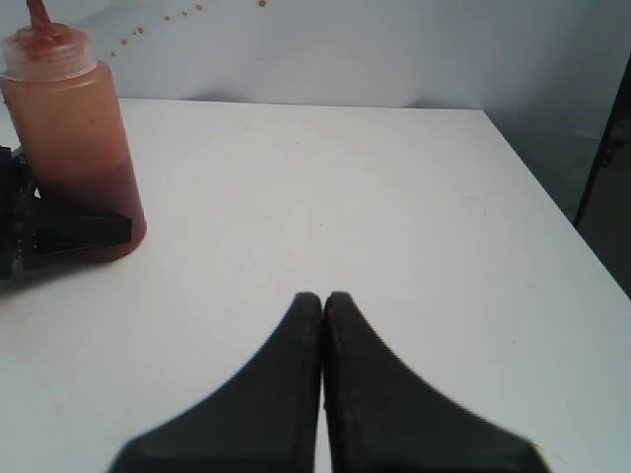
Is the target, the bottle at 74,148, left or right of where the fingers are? left
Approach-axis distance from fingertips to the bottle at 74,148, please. 259 mm
